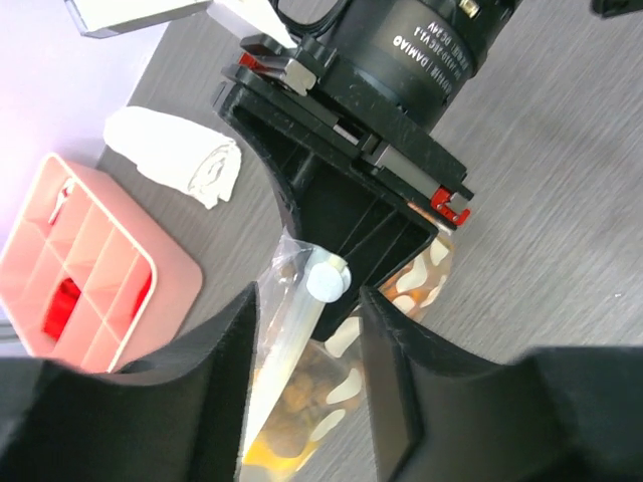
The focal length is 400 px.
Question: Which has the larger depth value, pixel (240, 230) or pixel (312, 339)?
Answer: pixel (240, 230)

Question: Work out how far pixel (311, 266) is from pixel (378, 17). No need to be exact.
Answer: roughly 9cm

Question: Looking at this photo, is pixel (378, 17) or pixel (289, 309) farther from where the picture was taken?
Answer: pixel (289, 309)

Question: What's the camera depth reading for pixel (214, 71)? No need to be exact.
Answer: roughly 52cm

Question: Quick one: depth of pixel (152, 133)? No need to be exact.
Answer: roughly 48cm

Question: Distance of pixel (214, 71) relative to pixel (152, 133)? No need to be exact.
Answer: roughly 12cm

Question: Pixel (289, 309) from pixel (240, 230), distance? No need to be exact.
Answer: roughly 32cm

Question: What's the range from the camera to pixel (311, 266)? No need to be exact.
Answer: roughly 16cm

